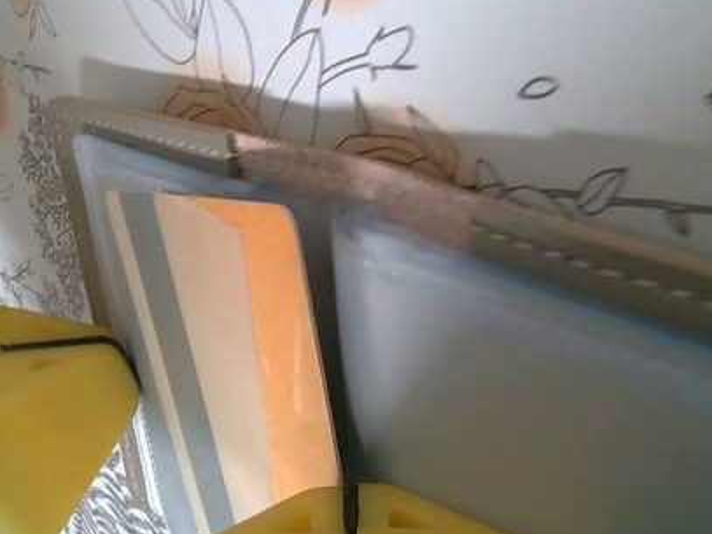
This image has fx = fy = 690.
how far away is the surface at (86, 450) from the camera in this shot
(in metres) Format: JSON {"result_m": 0.129}
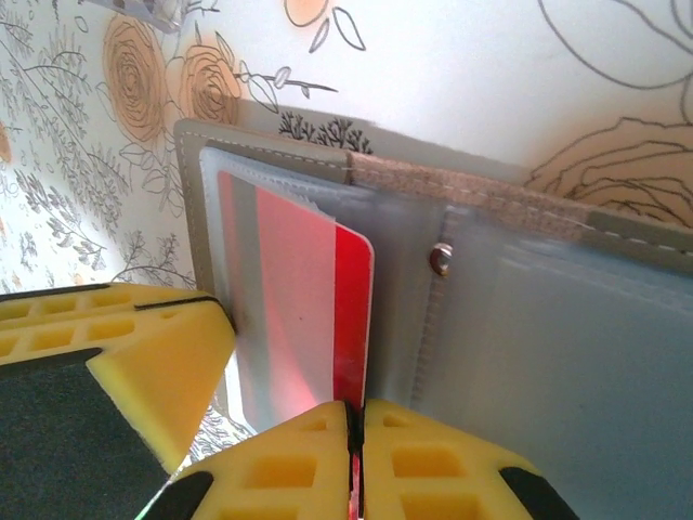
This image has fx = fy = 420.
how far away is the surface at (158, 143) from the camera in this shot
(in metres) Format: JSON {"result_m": 0.138}
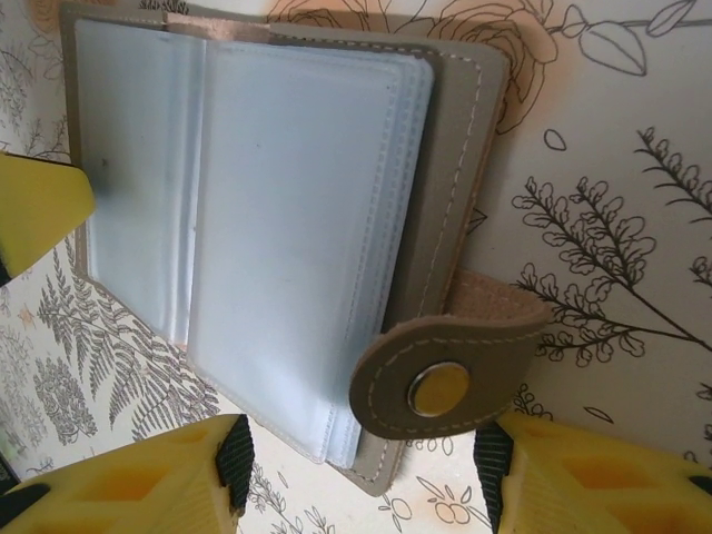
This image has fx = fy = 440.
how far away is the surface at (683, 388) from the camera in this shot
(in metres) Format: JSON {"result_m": 0.072}
